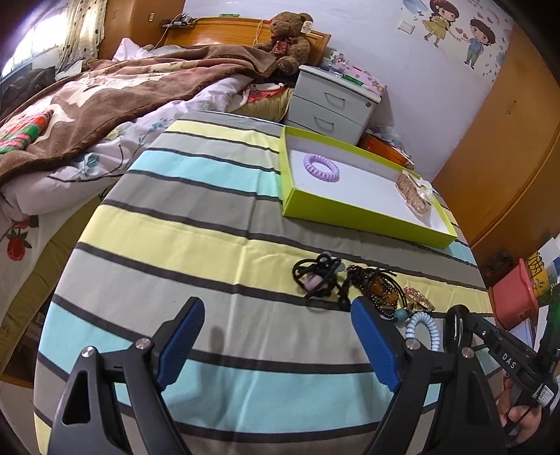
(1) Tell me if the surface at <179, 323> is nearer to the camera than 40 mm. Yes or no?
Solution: No
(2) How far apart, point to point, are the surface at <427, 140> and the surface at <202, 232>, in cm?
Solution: 154.5 cm
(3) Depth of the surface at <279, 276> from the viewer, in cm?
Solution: 16.8 cm
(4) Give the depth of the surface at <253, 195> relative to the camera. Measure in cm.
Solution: 21.6 cm
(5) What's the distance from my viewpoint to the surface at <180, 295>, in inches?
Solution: 5.4 in
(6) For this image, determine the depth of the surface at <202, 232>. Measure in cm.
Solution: 17.3 cm
